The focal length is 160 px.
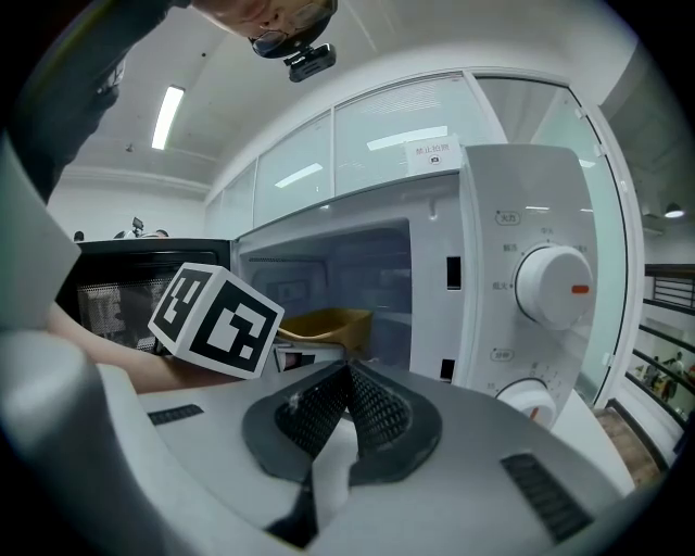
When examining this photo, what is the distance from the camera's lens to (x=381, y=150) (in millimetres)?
889

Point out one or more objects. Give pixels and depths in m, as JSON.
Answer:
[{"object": "container", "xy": [325, 323], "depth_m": 0.333}]

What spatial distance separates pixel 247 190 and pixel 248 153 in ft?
2.07

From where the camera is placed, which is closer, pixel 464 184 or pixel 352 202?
pixel 464 184

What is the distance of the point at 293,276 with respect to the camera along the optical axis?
40.3 centimetres

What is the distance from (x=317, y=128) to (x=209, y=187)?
2.92 metres

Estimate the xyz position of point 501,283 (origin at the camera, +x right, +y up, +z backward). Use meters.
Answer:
(0.079, -0.003, -0.067)

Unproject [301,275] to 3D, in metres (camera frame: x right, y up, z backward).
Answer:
(-0.122, 0.009, -0.423)

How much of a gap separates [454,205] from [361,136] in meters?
1.28

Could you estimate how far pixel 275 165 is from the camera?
1.43 metres

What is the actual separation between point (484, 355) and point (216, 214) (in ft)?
11.12

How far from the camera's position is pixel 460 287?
10.1 centimetres

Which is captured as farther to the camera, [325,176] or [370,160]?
[325,176]

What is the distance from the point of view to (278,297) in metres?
0.37

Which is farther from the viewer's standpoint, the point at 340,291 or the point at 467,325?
the point at 340,291

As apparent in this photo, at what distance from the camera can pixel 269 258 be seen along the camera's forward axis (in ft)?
1.03

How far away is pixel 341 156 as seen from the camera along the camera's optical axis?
1.04 meters

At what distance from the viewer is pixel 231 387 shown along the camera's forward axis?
0.212ft
